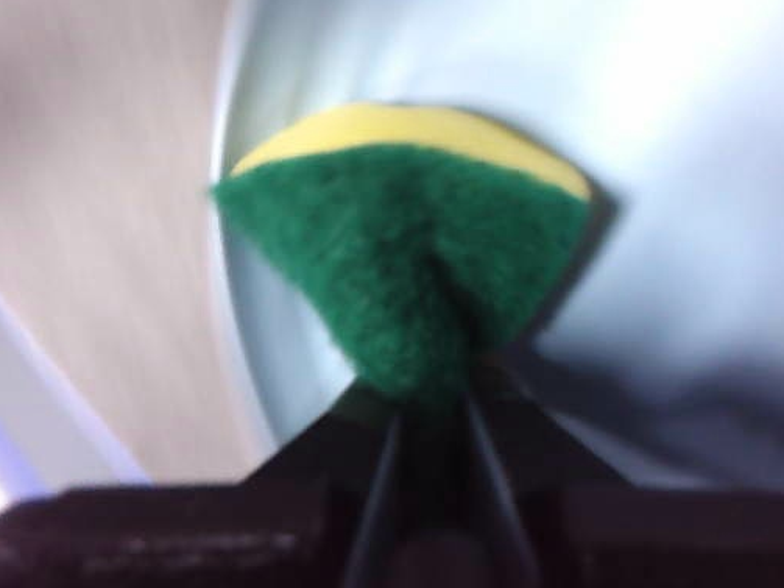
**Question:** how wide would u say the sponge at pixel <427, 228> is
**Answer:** 5.4 cm

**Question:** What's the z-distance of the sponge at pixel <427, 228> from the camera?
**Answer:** 11.4 cm

